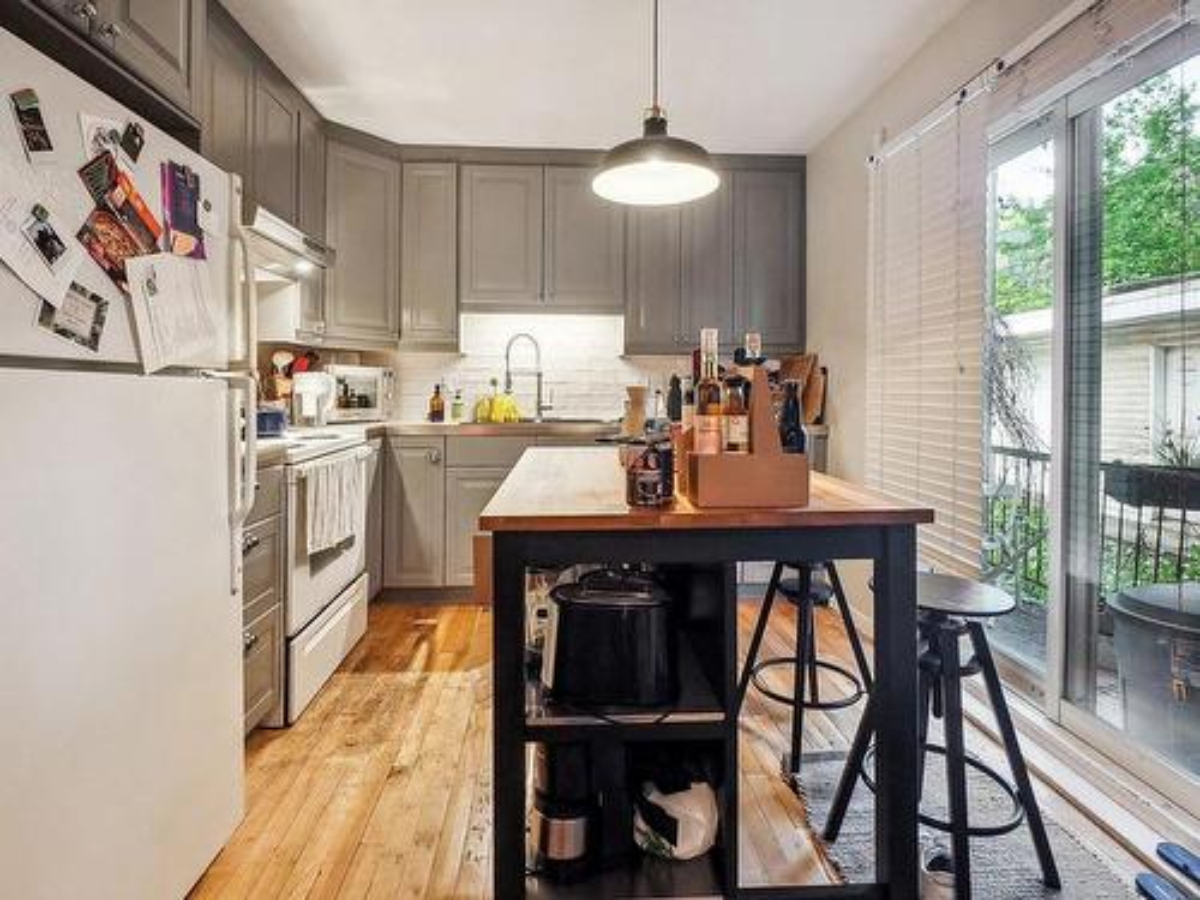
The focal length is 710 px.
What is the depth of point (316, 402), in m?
3.420
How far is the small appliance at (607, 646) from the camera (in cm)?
140.6
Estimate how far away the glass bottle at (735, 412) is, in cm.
138.8
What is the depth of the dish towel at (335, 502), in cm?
270.4
